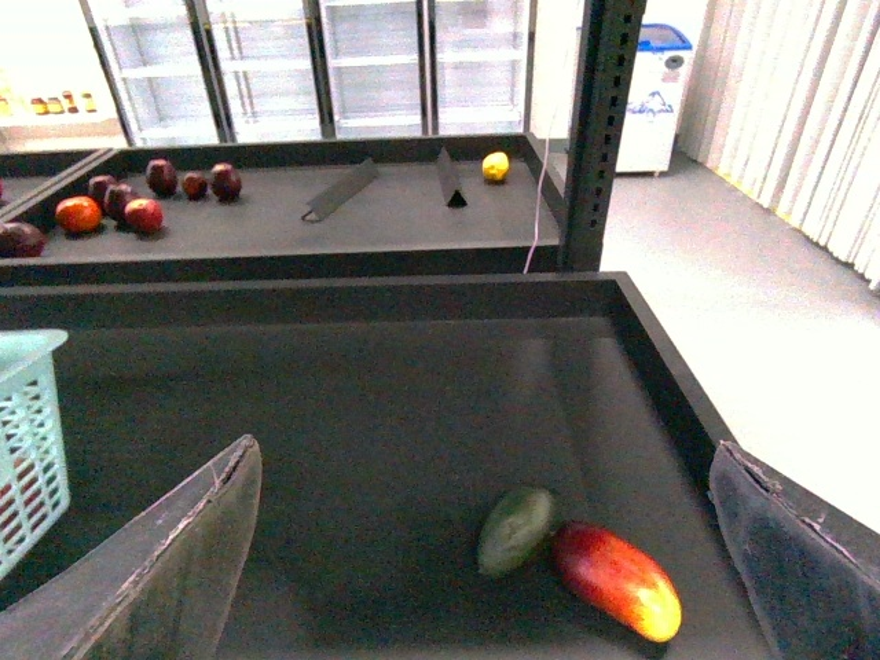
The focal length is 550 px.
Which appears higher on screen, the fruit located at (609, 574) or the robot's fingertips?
the robot's fingertips
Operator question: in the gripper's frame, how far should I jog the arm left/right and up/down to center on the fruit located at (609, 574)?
right: 136 mm; down: 338 mm
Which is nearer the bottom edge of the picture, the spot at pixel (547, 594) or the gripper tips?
the spot at pixel (547, 594)
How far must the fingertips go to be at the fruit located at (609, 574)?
about 428 mm
